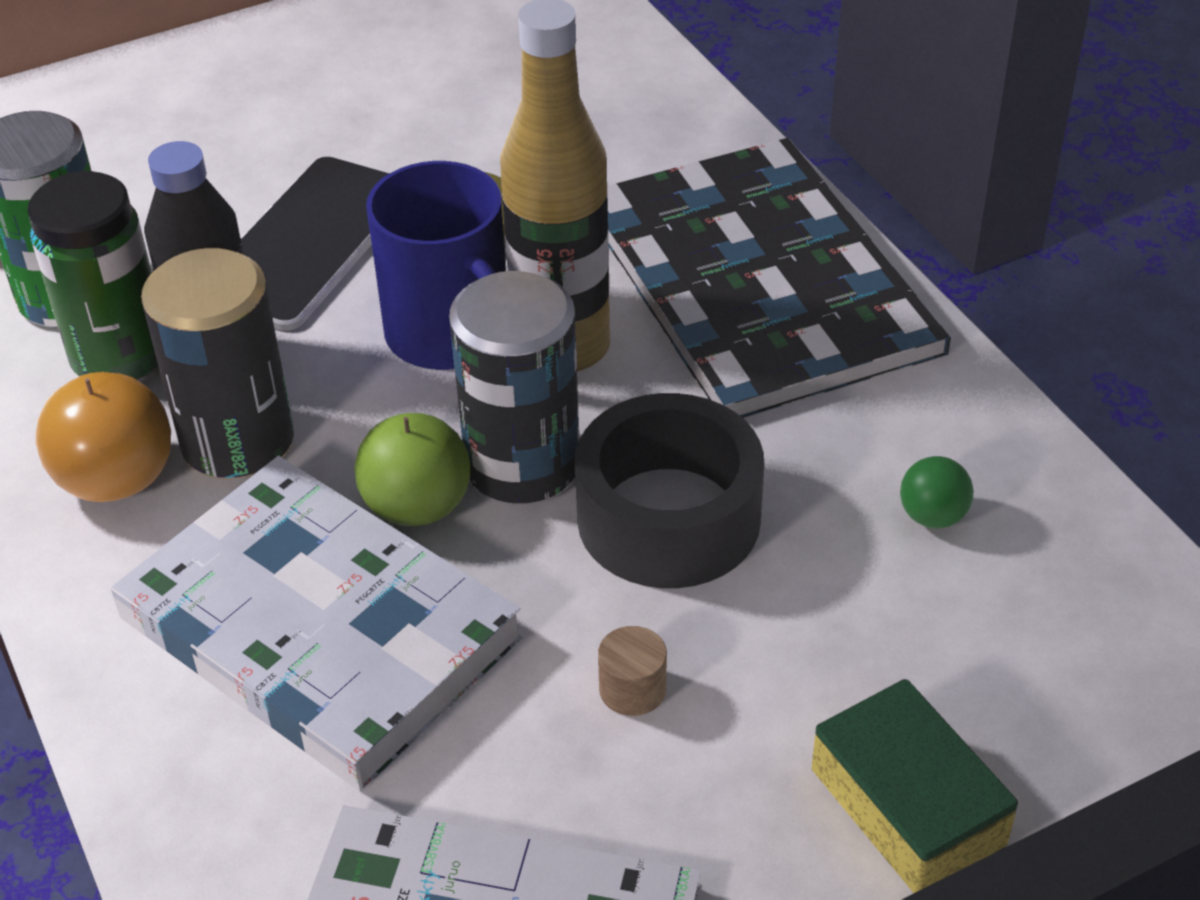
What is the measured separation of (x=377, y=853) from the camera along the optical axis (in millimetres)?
875

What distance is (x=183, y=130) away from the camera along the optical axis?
1.302 m

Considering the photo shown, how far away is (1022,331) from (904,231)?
0.718 ft

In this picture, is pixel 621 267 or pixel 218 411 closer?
pixel 218 411

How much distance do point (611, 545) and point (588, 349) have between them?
16.4 cm

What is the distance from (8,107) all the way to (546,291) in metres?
0.542

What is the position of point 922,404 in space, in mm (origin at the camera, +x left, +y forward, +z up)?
(-190, 1097, 27)

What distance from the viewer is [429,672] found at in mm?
933

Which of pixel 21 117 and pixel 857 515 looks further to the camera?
pixel 21 117

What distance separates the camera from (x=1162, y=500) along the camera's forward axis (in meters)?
1.969

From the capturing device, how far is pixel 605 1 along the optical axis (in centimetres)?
140.7

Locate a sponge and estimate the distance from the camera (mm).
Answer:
(913, 785), 867 mm

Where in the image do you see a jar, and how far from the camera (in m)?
(94, 272), 1.053 m

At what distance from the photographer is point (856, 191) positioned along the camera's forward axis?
234.7 centimetres

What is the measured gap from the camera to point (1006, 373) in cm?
111.4

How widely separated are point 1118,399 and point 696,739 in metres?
1.277

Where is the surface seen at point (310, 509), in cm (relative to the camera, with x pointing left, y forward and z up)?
(15.8, 101.3, -3.2)

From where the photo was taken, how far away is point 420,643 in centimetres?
94.7

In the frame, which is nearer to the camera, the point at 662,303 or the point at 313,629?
the point at 313,629
